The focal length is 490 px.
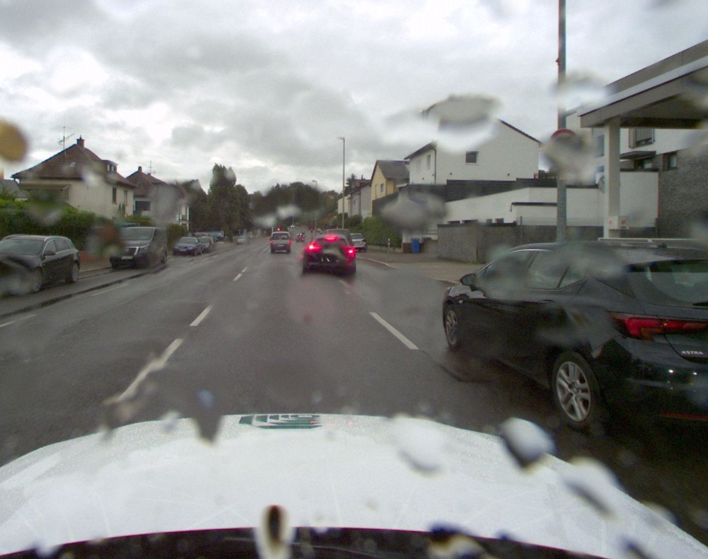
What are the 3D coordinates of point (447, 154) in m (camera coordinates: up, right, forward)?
(10.83, 7.69, 44.03)

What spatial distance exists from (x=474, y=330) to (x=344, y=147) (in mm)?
40810

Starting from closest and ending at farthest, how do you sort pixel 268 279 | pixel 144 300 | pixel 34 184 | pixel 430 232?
pixel 144 300 → pixel 268 279 → pixel 430 232 → pixel 34 184

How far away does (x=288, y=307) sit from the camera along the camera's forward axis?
10395 millimetres

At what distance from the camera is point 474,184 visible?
36964 millimetres

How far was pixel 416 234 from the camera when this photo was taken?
36.1 meters

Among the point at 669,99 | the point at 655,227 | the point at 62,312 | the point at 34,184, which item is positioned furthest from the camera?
the point at 34,184

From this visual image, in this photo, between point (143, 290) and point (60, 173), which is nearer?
point (143, 290)

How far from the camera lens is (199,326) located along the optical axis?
8.01 metres

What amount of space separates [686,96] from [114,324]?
1408 cm

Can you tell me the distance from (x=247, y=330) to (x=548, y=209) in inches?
758

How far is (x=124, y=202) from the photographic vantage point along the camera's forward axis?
47.5 m

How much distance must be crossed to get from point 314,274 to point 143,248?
881 cm

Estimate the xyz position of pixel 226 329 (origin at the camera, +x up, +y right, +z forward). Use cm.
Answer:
(-79, -209, 779)

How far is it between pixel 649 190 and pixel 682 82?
45.2 feet

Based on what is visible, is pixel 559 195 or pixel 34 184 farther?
pixel 34 184

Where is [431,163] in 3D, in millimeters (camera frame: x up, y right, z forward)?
(10447, 6602, 45747)

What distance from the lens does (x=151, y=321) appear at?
8.53 meters

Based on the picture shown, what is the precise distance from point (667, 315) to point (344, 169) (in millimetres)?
42881

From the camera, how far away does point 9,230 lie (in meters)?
16.2

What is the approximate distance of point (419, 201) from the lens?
36275 mm

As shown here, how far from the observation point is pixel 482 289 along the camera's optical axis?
584cm

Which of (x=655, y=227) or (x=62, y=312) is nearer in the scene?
(x=62, y=312)
